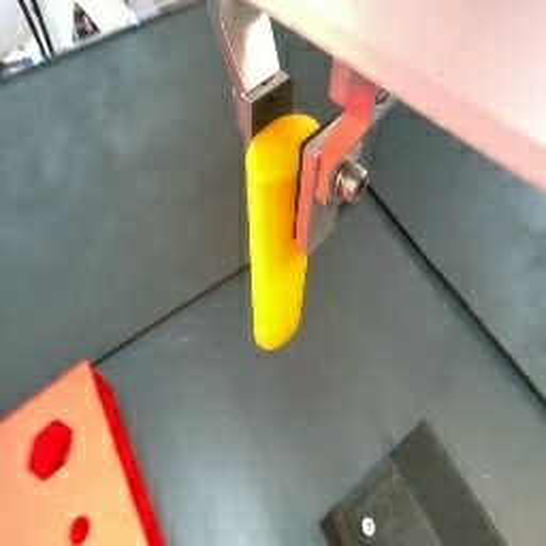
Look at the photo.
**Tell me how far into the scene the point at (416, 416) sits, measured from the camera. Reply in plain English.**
It's 12.5 in away.

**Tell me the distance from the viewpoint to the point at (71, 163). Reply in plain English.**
12.3 in or so.

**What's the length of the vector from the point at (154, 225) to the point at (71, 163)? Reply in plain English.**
3.4 in or so.

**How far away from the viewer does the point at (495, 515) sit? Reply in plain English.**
Depth: 11.0 in.

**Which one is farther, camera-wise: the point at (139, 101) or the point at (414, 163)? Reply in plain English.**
the point at (414, 163)

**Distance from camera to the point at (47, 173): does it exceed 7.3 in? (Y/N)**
Y.

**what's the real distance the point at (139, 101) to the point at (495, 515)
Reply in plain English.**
About 16.8 in apart.

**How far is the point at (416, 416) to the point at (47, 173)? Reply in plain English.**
It's about 15.3 in.

